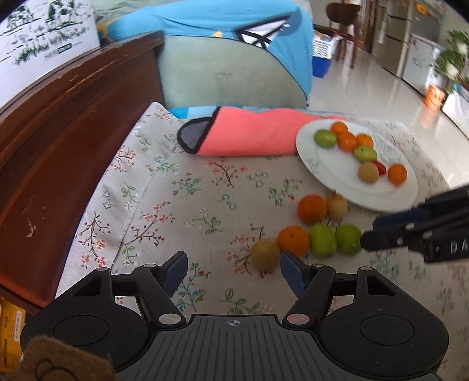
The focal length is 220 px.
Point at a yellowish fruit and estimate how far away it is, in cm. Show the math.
Location: (266, 253)
Edge pixels: (265, 239), (265, 271)
Size in pixels = 271 - 239 = 32 px
Actual size ~ 2.9 cm
Distance from the camera = focal length * actual size / size in pixels = 220 * 2.9 / 32 = 19.9 cm
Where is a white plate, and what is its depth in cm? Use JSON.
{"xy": [334, 167], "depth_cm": 27.9}
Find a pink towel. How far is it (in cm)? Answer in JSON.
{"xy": [235, 131], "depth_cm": 29.9}
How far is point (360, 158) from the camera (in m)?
0.28
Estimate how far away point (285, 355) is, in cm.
4.4
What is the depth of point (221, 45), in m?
0.34
